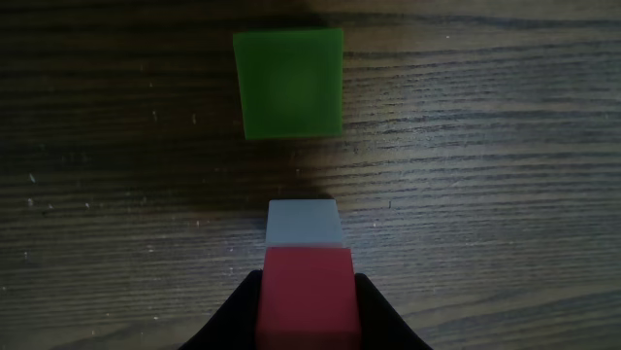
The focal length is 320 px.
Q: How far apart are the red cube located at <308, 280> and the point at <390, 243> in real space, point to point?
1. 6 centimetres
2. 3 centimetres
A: 1
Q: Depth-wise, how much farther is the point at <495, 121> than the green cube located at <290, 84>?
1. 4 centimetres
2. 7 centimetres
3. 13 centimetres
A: 1
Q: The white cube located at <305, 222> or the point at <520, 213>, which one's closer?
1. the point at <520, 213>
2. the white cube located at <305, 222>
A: 2
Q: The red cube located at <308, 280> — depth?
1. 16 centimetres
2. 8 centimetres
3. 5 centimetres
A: 2
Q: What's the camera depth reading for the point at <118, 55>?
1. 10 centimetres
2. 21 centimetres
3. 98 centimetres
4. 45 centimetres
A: 1
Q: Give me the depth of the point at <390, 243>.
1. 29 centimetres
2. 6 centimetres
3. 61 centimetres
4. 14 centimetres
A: 4
